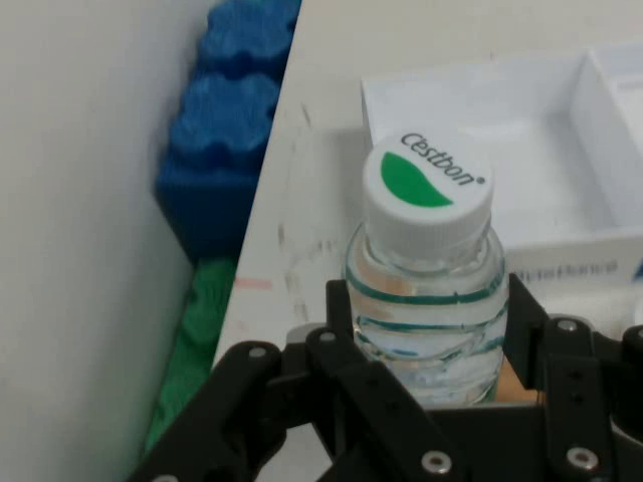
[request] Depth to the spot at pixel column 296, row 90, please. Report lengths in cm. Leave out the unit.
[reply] 64
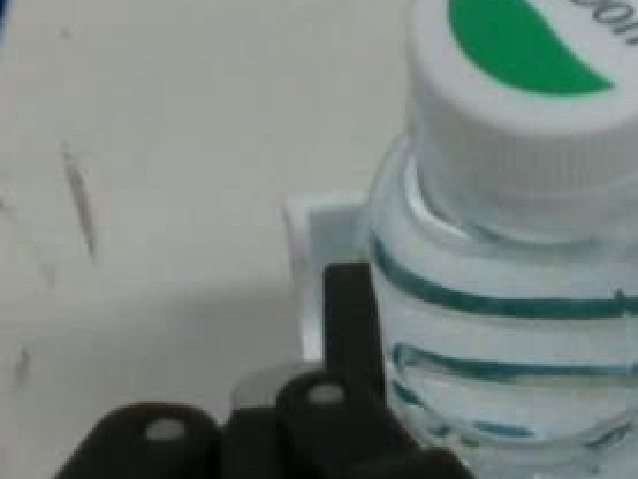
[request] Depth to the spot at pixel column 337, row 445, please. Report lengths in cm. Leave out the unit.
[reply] 14
